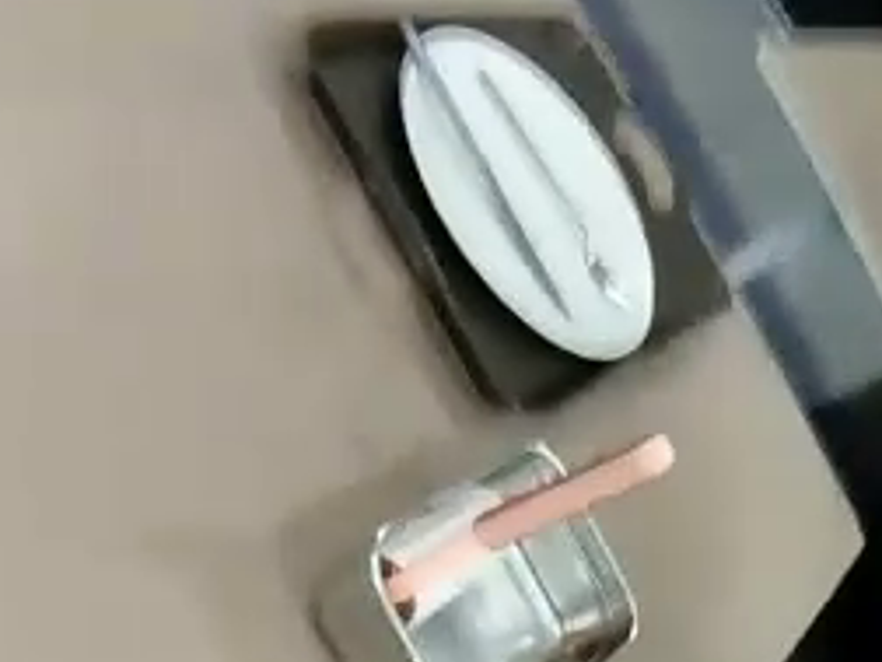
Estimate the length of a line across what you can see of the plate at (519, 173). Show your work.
Real span: about 26.5 cm
Opposite edges: (420, 36), (637, 346)
Span in the image = sqrt((637 - 420)^2 + (346 - 36)^2) = 378 px
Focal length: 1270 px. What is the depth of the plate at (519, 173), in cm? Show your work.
Depth = focal length * real span / span in the image = 1270 * 26.5 / 378 = 89.0 cm
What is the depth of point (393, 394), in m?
0.704
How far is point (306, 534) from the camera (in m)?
0.616
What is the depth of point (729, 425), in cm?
101.8
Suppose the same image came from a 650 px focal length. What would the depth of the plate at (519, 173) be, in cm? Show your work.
Depth = focal length * real span / span in the image = 650 * 26.5 / 378 = 45.6 cm
